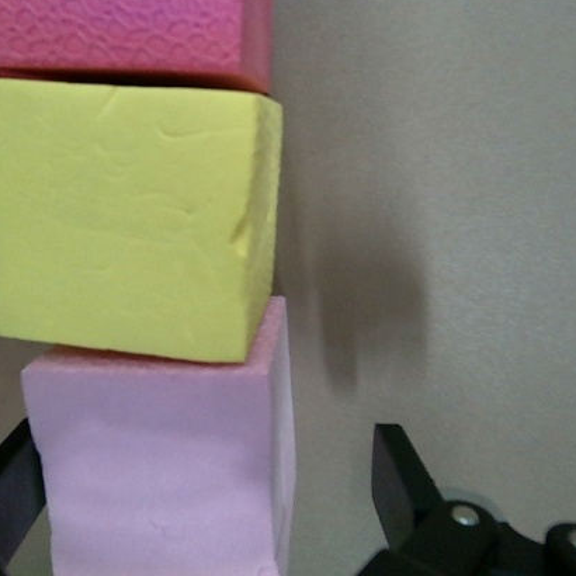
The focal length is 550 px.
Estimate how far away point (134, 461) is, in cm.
12.9
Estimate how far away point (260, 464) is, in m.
0.12
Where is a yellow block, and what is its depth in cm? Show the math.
Location: (127, 197)
Edge pixels: (115, 348), (128, 87)
Span in the image = sqrt((128 - 115)**2 + (348 - 87)**2) = 261 px
Actual span ~ 5.7 cm
Depth = focal length * actual span / span in the image = 550 * 5.7 / 261 = 12.0 cm
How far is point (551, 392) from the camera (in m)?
0.17
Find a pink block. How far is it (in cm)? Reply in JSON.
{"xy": [167, 455], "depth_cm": 12.7}
